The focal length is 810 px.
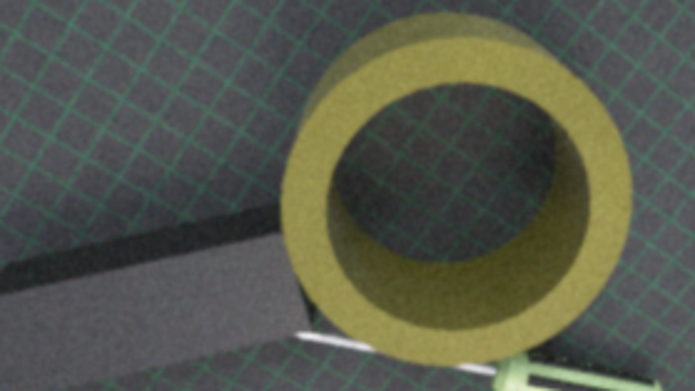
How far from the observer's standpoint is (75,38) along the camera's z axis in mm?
264

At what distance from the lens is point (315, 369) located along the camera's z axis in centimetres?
30.4

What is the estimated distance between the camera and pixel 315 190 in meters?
0.228

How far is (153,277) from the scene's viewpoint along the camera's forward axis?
261 millimetres

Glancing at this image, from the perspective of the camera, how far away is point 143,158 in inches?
10.91

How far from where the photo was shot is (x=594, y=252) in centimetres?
23.2

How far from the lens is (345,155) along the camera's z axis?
0.901 feet

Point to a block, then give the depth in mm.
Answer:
(143, 302), 264 mm

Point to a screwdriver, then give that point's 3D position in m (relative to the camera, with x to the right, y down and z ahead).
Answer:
(559, 382), at (0.076, 0.067, 0.284)
